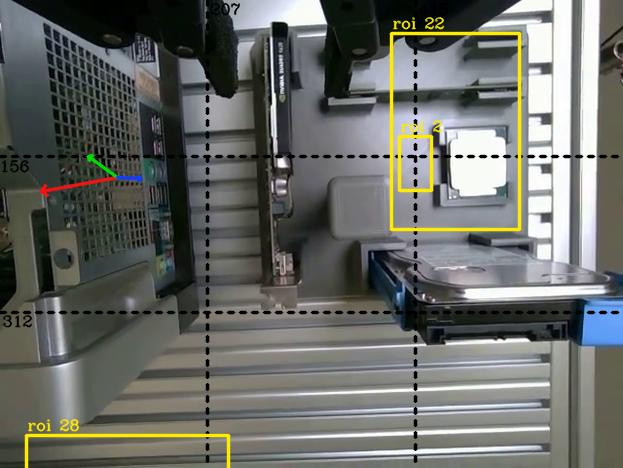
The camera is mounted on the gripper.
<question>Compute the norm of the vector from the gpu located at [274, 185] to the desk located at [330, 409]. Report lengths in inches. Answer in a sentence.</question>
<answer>I'd say 8.3 in.</answer>
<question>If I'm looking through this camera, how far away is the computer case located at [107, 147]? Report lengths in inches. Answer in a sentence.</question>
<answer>That's 8.6 in.</answer>
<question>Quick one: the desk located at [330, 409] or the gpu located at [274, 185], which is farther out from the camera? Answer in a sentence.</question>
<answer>I think the desk.</answer>
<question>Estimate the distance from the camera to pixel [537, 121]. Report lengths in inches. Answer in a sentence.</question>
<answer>It's 12.2 in away.</answer>
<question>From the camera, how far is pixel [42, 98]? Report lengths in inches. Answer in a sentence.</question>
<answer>It's roughly 6.5 in from the lens.</answer>
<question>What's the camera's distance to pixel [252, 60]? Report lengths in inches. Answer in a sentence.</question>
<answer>Its depth is about 11.9 in.</answer>
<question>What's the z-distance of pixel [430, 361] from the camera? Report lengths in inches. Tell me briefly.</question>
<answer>12.9 in.</answer>
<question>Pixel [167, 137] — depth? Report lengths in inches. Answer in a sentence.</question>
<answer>Pixel [167, 137] sits about 11.7 in away.</answer>
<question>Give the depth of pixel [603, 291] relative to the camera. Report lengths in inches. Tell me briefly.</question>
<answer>Roughly 6.5 in from the viewpoint.</answer>
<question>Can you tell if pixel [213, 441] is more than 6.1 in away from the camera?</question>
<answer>Yes</answer>
